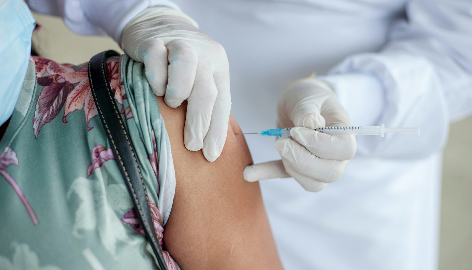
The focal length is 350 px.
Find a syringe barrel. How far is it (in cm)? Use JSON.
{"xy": [352, 130], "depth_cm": 31.4}
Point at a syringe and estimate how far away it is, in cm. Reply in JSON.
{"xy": [339, 131], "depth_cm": 31.8}
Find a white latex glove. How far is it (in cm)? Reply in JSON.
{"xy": [183, 73], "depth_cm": 28.3}
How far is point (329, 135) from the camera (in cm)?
31.5
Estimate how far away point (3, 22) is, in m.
0.24
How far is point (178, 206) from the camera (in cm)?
28.7
